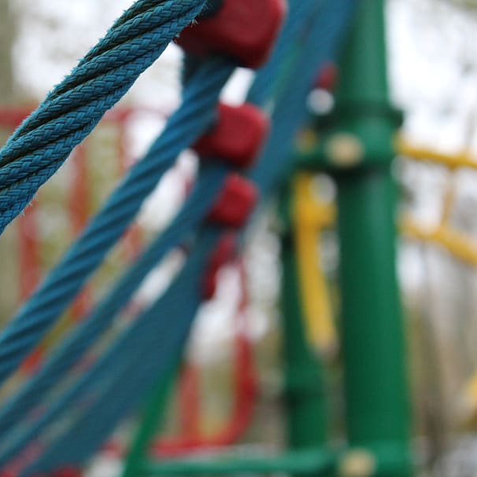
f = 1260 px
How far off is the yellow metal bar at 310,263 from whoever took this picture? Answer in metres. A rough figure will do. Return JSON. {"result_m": 2.8}
